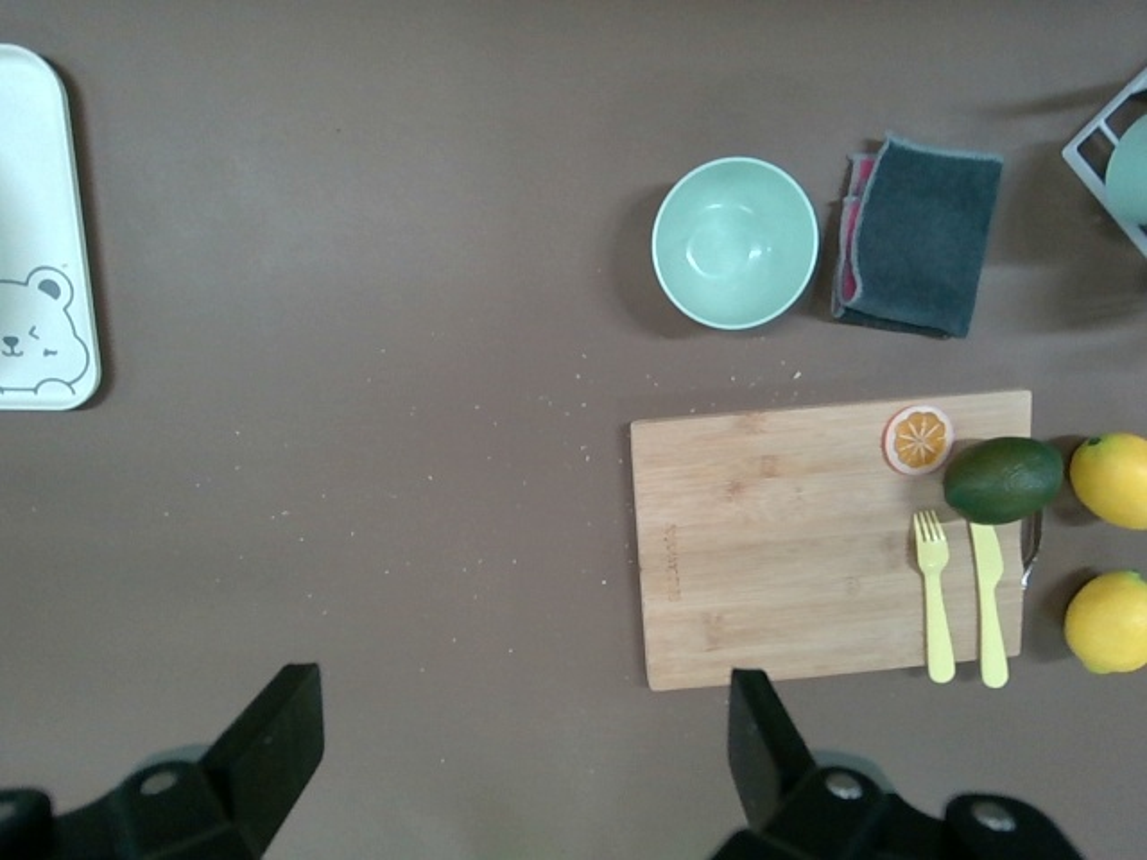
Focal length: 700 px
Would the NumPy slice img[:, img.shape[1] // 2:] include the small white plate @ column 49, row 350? no
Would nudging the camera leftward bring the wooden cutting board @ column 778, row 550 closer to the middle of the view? no
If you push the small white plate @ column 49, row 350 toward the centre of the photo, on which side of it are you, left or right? left
